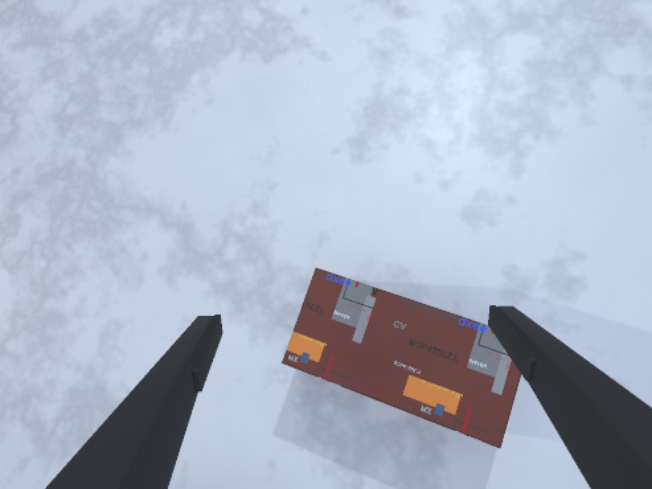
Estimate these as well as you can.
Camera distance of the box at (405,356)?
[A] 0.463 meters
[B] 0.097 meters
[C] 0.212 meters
[C] 0.212 meters
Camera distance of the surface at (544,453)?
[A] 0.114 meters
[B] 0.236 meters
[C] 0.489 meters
[B] 0.236 meters
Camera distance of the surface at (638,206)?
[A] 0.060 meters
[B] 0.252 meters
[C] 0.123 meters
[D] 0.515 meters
[B] 0.252 meters
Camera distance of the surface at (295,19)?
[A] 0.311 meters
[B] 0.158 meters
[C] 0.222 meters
[A] 0.311 meters
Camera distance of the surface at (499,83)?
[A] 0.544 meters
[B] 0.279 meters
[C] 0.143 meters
[B] 0.279 meters
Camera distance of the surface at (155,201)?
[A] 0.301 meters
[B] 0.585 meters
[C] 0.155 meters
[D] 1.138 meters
[A] 0.301 meters
